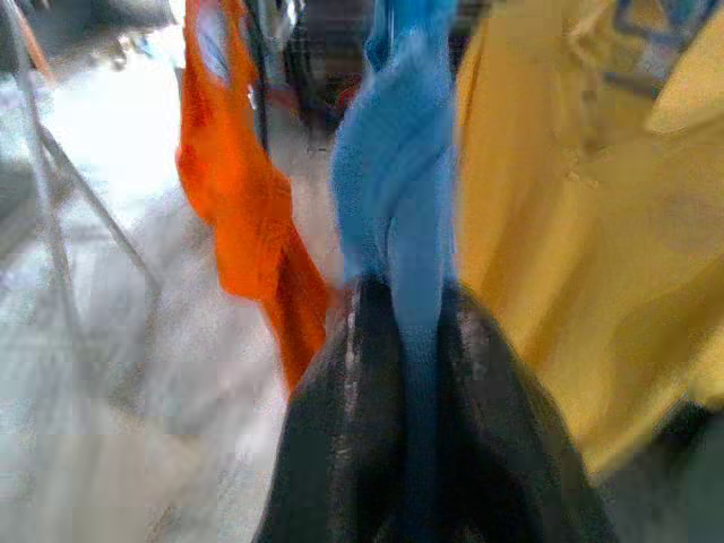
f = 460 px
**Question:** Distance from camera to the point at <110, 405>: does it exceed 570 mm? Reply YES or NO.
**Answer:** YES.

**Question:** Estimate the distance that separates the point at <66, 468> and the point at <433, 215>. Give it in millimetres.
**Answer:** Roughly 1049 mm.

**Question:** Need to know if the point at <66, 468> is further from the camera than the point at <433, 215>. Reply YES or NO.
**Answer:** YES.

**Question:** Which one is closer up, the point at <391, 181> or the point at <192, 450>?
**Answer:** The point at <391, 181>.

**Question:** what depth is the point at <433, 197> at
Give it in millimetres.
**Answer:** Roughly 72 mm.

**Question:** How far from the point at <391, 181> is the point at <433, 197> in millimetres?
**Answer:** Roughly 7 mm.

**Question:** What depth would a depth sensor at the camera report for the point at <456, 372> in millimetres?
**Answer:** Roughly 63 mm.

